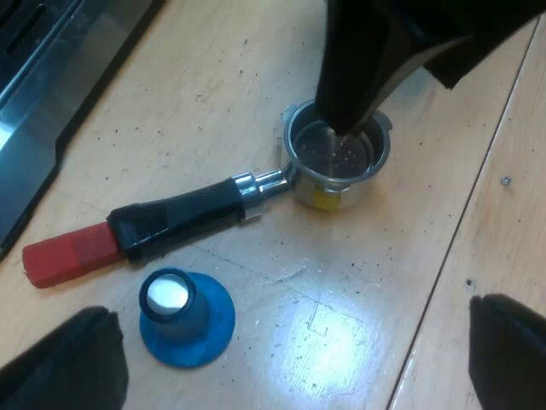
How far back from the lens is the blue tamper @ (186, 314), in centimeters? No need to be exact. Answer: The blue tamper @ (186, 314) sits about 22 centimeters away.
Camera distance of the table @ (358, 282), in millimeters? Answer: About 297 millimeters from the camera.
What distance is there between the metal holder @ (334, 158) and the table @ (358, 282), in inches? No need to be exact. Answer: About 3 inches, straight-line.
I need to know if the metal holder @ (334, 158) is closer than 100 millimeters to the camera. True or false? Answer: false
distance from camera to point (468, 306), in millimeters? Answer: I'd estimate 292 millimeters.
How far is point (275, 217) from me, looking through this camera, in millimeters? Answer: Maybe 310 millimeters.
